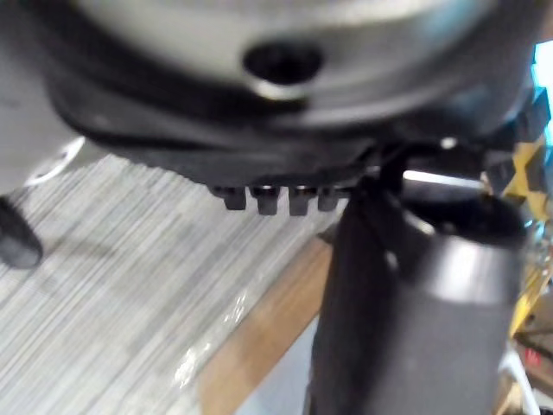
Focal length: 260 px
[request] What is the depth value of point (x=15, y=378)? A rough figure will do.
[reply] 612 millimetres
[request] How far does the camera sit from point (x=320, y=255)? A rough figure will do.
[reply] 708 millimetres
[request] Say whether point (x=280, y=295) sits closer to the lens than point (x=7, y=92) does. Write 1 for yes and 0 for no.
[reply] 0
[request] What is the distance between the camera and point (x=238, y=205)? A rough figure will do.
[reply] 144 millimetres
